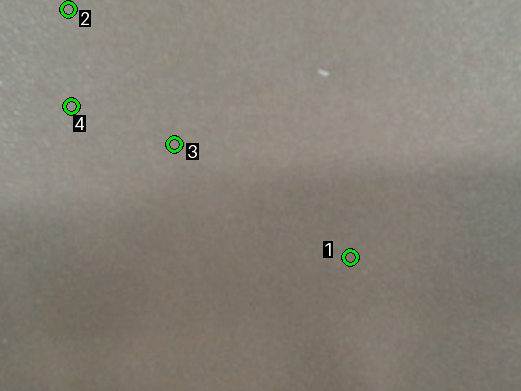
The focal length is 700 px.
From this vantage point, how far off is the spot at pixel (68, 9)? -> 14.9cm
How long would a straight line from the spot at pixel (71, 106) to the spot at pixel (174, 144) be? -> 2.3cm
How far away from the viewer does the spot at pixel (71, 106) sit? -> 15.0cm
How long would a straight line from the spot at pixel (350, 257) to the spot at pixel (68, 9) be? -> 7.9cm
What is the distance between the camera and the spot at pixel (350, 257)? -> 15.2cm
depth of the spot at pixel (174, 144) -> 15.0cm
